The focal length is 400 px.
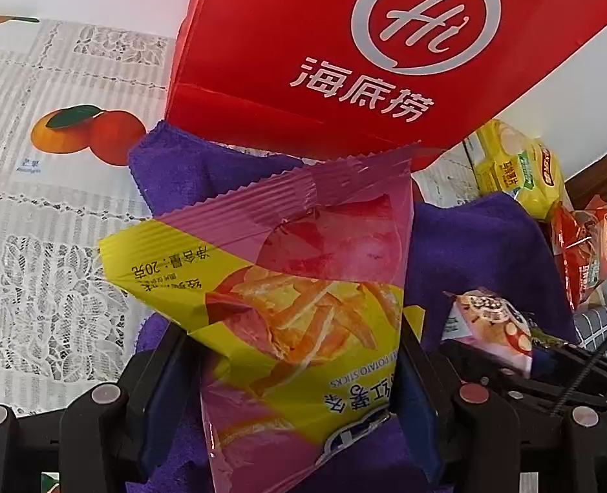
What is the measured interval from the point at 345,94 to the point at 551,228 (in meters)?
0.35

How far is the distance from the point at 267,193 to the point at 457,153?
0.37 meters

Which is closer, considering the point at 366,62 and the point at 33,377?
the point at 33,377

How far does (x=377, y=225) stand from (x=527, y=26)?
0.568 ft

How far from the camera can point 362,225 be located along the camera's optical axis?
114 millimetres

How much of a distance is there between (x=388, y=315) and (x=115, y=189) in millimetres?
198

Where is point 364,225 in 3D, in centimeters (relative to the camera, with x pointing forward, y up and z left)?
(11.4, 0.6, -1.8)

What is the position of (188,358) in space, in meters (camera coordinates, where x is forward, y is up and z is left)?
(0.099, -0.030, 0.030)

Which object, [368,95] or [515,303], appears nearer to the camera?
[368,95]

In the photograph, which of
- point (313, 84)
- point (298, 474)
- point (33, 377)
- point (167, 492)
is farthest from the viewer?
point (313, 84)

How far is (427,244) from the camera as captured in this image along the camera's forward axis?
12.23 inches

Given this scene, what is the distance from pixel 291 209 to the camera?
115 mm

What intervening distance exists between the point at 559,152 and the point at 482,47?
0.46m

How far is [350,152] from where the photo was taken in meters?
0.30

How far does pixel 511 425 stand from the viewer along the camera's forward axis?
67 millimetres

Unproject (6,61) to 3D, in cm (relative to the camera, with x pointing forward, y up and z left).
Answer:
(21.7, 13.9, 23.0)

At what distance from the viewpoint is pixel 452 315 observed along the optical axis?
0.21 meters

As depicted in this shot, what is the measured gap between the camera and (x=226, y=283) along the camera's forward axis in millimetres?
101

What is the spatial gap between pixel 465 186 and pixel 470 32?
0.24 metres

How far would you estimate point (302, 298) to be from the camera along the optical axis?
99mm

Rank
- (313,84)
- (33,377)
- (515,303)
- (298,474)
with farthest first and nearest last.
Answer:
(515,303)
(313,84)
(33,377)
(298,474)

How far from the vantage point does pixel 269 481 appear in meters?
0.10

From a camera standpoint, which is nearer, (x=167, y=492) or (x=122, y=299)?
(x=167, y=492)
